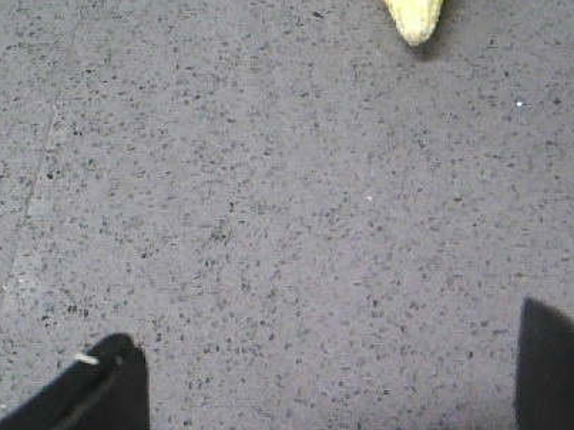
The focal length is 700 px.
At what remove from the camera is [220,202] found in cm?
30.8

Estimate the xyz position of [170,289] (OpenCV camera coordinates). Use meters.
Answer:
(-0.047, 0.030, 0.289)

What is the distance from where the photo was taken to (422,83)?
13.08 inches

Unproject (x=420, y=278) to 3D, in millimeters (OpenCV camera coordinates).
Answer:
(55, 26, 284)

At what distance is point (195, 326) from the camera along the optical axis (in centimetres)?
28.1

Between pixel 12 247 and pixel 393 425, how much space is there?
173 millimetres

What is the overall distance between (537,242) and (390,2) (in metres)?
0.13

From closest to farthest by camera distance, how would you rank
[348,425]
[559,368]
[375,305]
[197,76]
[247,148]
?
1. [559,368]
2. [348,425]
3. [375,305]
4. [247,148]
5. [197,76]

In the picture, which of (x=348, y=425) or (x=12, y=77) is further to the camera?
(x=12, y=77)

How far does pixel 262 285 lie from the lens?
0.943ft

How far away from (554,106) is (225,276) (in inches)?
6.73

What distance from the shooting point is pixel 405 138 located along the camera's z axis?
318 millimetres

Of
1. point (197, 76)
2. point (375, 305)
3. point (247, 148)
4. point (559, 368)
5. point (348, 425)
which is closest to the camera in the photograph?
point (559, 368)

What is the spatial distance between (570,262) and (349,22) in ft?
0.53

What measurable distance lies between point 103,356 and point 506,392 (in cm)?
19.5

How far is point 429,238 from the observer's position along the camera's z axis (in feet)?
0.96

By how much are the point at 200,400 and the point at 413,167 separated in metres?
0.13

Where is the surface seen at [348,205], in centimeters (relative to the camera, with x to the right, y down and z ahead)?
(2.7, -0.4, 30.3)

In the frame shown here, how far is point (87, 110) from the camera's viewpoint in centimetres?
33.6

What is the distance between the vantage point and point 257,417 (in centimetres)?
26.3

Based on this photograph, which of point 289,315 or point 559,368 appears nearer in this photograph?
point 559,368

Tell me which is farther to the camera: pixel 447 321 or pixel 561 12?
pixel 561 12

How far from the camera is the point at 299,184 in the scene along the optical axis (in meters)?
0.31
